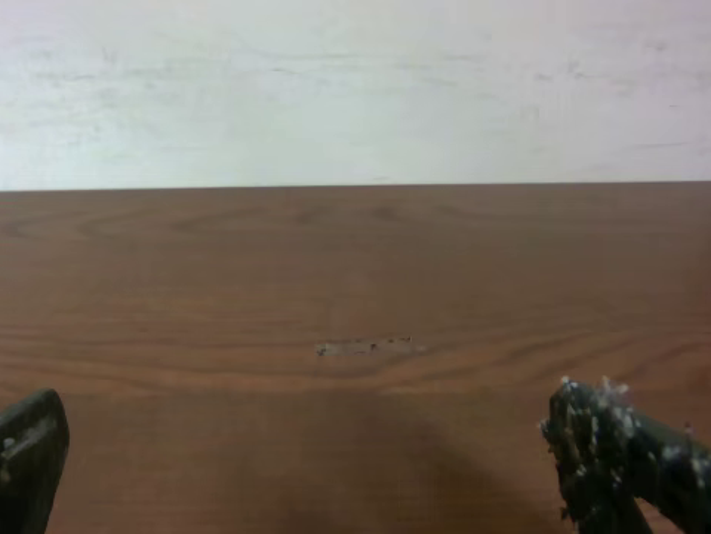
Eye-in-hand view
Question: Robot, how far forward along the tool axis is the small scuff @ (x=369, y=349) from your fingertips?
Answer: 22.3cm or so.

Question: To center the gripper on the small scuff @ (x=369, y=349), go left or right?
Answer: From what I can see, right.

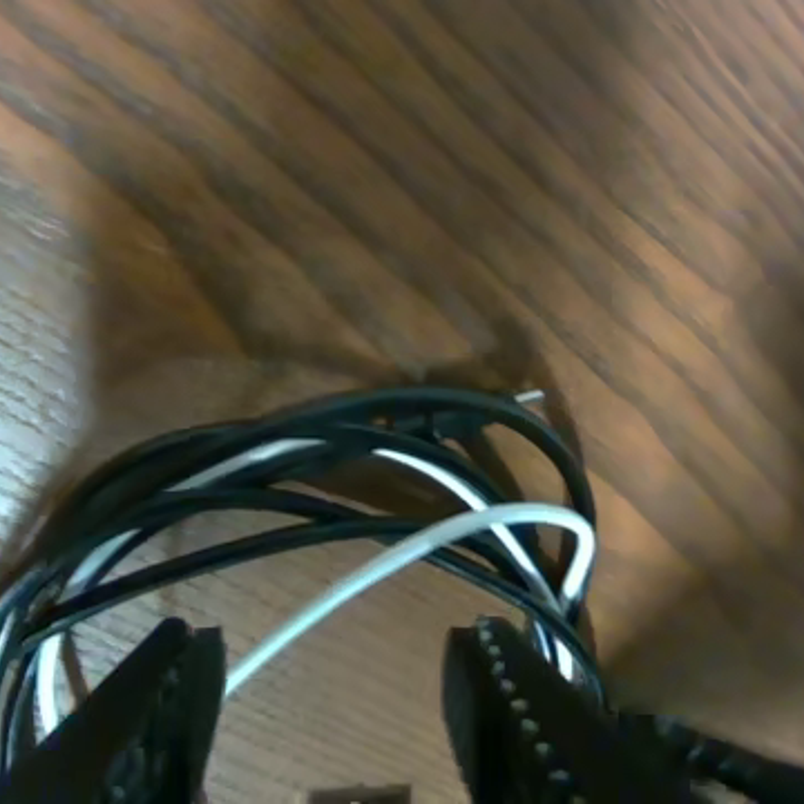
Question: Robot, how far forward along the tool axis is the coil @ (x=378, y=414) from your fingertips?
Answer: 5.9cm or so.

